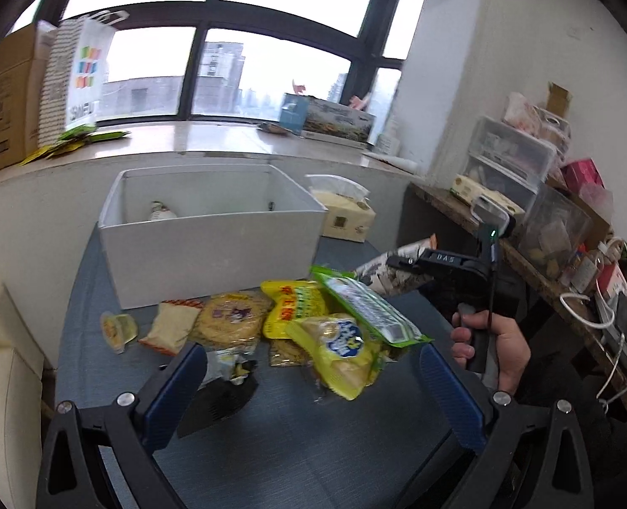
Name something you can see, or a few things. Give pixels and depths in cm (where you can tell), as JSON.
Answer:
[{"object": "tissue box", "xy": [347, 219], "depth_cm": 52.2}, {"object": "black wrapper", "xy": [224, 397], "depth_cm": 16.9}, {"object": "paper bag", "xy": [77, 74]}, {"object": "white open box", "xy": [211, 246], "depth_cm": 28.6}, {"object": "blue-grey table", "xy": [304, 439], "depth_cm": 20.2}, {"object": "green packet", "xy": [367, 304], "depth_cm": 25.8}]

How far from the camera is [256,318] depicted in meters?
0.286

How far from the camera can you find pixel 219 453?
168 millimetres

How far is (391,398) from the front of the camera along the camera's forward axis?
26.1 centimetres

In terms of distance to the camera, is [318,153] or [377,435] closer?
[377,435]

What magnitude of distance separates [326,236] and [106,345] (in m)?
0.443

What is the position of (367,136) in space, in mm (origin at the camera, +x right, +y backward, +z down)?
(218, -961, -484)

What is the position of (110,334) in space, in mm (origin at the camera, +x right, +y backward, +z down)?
(-222, -208, 83)

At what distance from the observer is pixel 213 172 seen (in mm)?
430

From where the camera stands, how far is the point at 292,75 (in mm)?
894

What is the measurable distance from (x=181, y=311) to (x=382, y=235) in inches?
28.45

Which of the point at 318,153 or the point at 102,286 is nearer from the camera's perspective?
the point at 102,286

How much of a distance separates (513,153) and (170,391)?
41.01 inches

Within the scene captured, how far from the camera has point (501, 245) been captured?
51.8cm

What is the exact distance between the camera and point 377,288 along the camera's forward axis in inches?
13.79

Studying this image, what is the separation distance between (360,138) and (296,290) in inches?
33.70

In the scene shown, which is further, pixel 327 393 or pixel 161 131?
pixel 161 131

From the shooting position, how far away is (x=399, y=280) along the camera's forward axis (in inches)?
13.52
